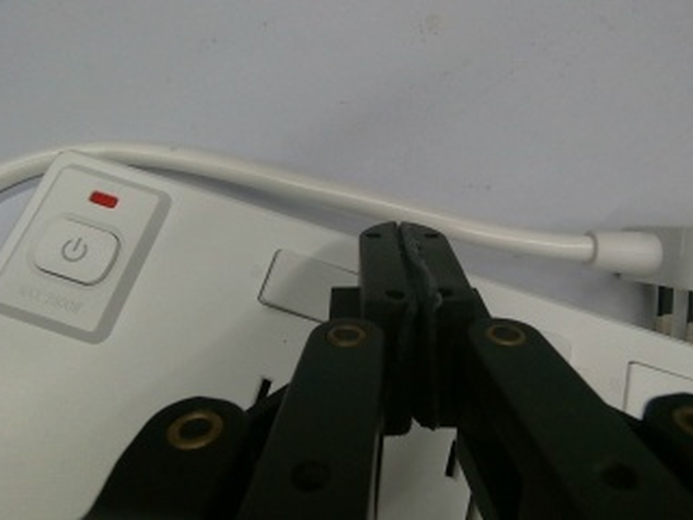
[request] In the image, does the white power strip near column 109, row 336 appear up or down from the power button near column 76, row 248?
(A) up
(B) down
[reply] B
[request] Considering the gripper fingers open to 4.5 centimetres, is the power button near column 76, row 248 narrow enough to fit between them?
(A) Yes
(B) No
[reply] A
